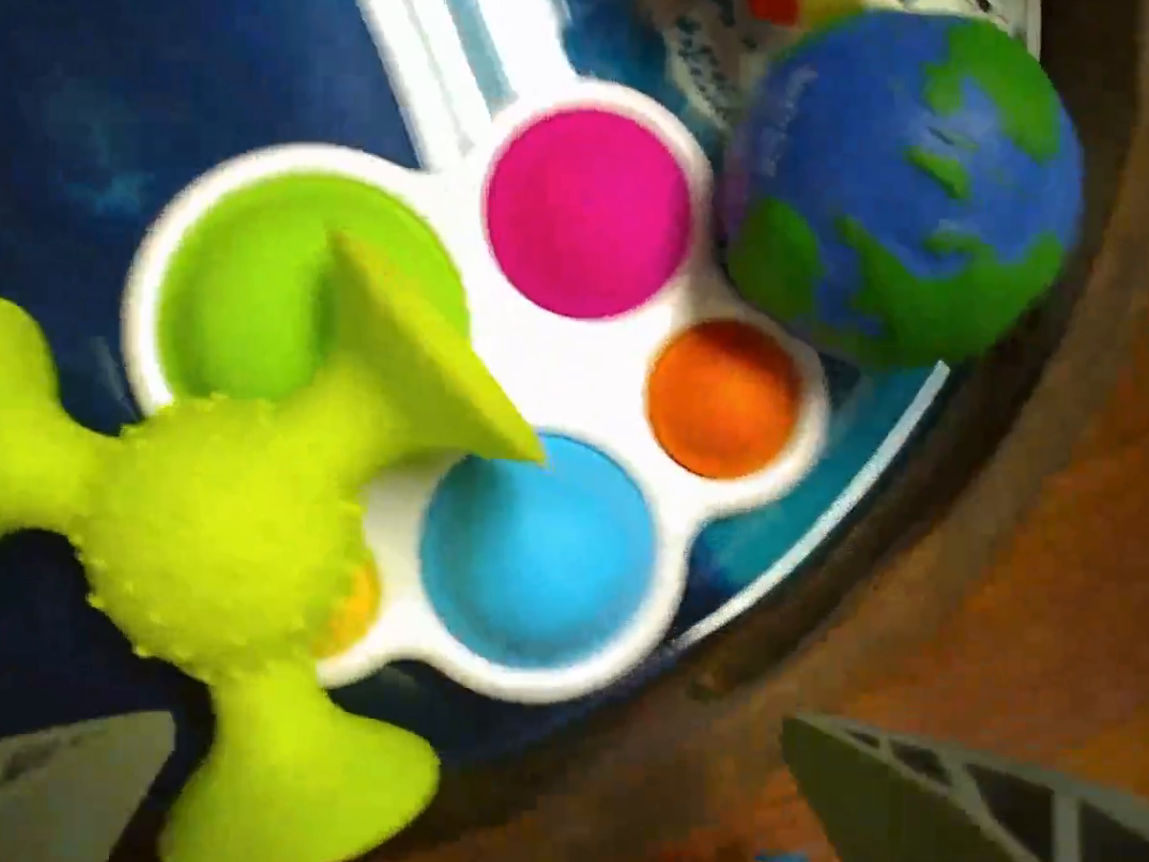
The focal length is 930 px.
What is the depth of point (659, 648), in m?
0.193
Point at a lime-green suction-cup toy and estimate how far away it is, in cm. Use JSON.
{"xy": [181, 508], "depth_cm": 13.5}
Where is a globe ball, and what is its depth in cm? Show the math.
Pixel: (903, 187)
Opposite edges: (818, 349), (991, 26)
Size in pixels = sqrt((991 - 818)^2 + (349 - 26)^2) = 366 px
True size: about 6.0 cm
Distance = focal length * true size / size in pixels = 930 * 6.0 / 366 = 15.2 cm
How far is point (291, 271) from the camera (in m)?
0.168
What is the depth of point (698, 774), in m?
0.161
